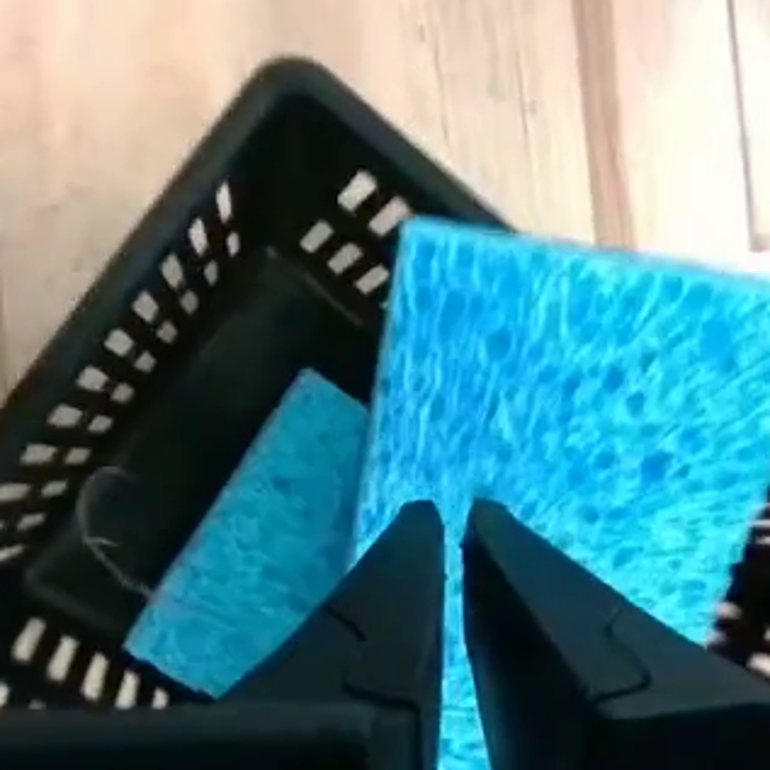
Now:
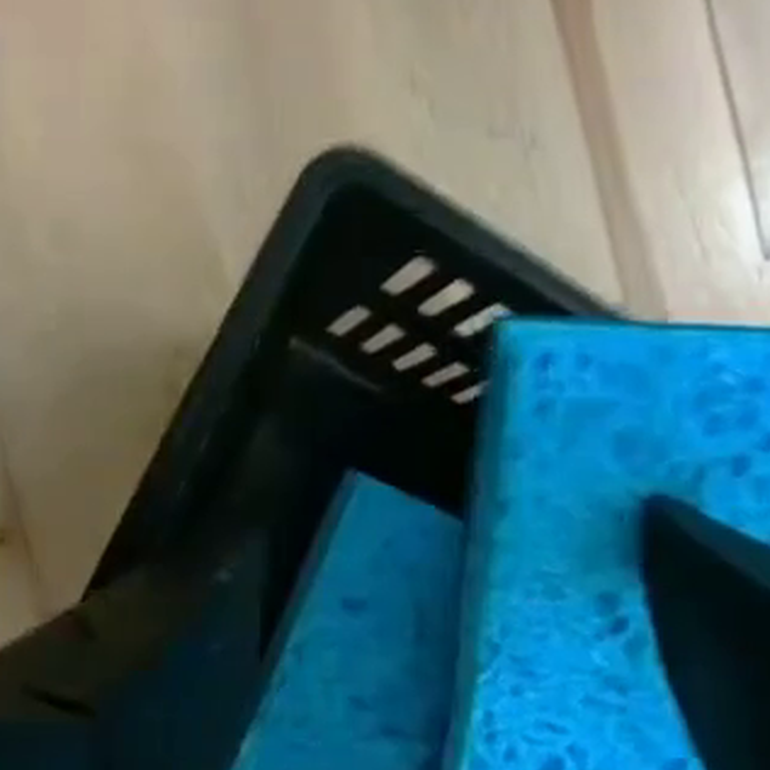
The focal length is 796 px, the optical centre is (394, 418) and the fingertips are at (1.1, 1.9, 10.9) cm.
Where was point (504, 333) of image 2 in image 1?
[403, 229]
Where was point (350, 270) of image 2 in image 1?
[310, 183]
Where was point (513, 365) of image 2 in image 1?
[403, 253]
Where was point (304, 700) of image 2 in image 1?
[223, 560]
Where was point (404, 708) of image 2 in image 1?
[313, 586]
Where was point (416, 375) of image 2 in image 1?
[376, 299]
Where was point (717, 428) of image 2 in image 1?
[592, 338]
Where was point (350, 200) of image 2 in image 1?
[298, 108]
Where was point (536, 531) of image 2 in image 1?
[413, 415]
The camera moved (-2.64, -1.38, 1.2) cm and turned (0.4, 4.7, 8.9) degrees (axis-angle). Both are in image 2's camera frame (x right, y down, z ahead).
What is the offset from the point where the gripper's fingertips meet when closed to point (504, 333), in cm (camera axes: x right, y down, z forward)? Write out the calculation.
Same point in image 1: (403, 229)
Lens distortion: small
Without the rotation = (403, 229) rotated by (-0.4, -4.7, -8.9) degrees = (309, 240)
Disparity in x = 309 - 504 = -195 px
Pixels from centre = 309 - 394 = -85 px
Depth = (focal length * move right - pixels from centre * move ahead) / disparity = (796 * (-2.64) - (-85) * 1.2) / (-195) = (-2101.44 - (-102)) / (-195) = -1999.44 / (-195) = 10.3 cm
Right of the camera = (x - centre x) * depth / focal length = (504 - 394) * 10.3 / 796 = 1.4 cm
Down from the camera = (y - centre y) * depth / focal length = (333 - 418) * 10.3 / 796 = -1.1 cm
Offset = (right, down, depth) - fingertips = (1.4, -1.1, 10.3) - (1.1, 1.9, 10.9) = (0.3, -3.0, -0.6) cm
Would the fingertips close on that exact spot? no
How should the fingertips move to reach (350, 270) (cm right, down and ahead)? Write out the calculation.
Same point in image 1: (310, 183)
Lens distortion: small
Without the rotation = (310, 183) rotated by (-0.4, -4.7, -8.9) degrees = (208, 207)
Disparity in x = 208 - 350 = -142 px
Pixels from centre = 208 - 394 = -186 px
Depth = (focal length * move right - pixels from centre * move ahead) / disparity = (796 * (-2.64) - (-186) * 1.2) / (-142) = (-2101.44 - (-223.2)) / (-142) = -1878.24 / (-142) = 13.2 cm
Right of the camera = (x - centre x) * depth / focal length = (350 - 394) * 13.2 / 796 = -0.7 cm
Down from the camera = (y - centre y) * depth / focal length = (270 - 418) * 13.2 / 796 = -2.5 cm
Offset = (right, down, depth) - fingertips = (-0.7, -2.5, 13.2) - (1.1, 1.9, 10.9) = (-1.8, -4.4, 2.3) cm
Would the fingertips close on that exact spot? no
